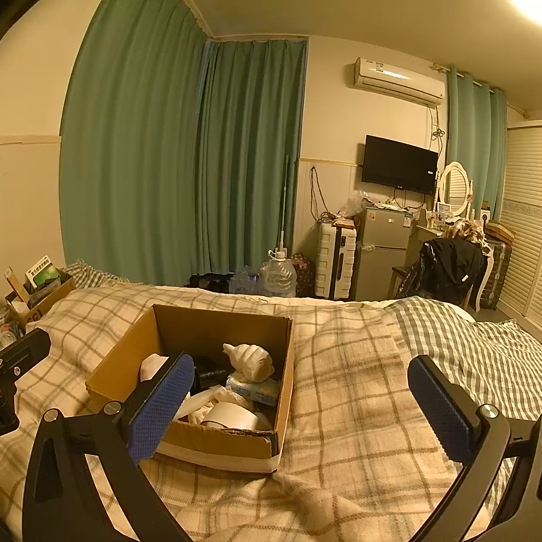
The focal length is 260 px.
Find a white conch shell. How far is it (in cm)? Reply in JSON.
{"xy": [250, 361], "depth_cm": 32.6}
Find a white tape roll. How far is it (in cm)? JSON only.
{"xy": [229, 415], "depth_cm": 22.3}
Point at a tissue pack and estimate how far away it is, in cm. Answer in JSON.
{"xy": [257, 386], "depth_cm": 32.1}
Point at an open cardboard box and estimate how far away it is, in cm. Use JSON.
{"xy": [219, 448], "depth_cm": 19.3}
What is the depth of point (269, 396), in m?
0.310
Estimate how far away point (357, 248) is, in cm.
200.2
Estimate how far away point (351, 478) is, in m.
0.189
